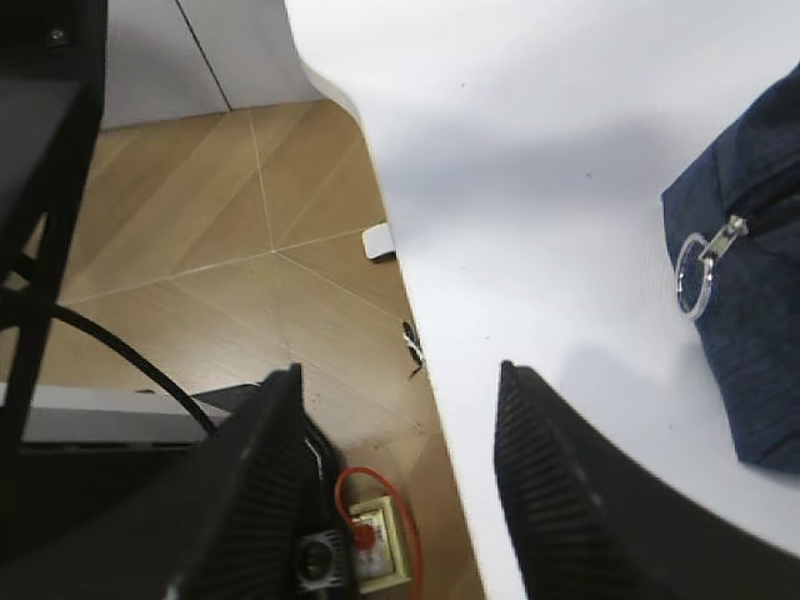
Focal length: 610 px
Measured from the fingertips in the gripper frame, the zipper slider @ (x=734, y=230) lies 118mm to the right, 0mm up and 97mm forward.
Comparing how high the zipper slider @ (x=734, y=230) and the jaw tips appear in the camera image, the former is higher.
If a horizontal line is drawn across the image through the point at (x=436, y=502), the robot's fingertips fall above it.
